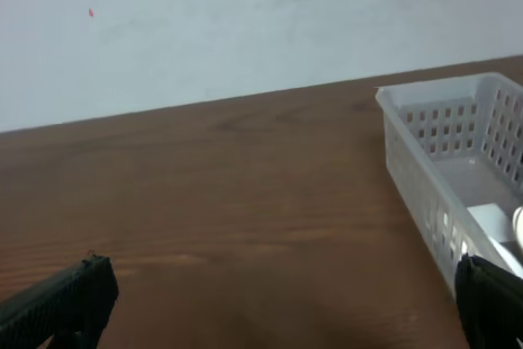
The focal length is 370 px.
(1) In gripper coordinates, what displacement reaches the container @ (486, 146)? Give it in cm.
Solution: 21.9cm right / 9.8cm down / 27.7cm forward
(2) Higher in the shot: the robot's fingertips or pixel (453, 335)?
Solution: the robot's fingertips
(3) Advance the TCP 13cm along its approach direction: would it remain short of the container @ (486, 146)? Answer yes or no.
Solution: yes
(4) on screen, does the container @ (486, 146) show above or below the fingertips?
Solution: above
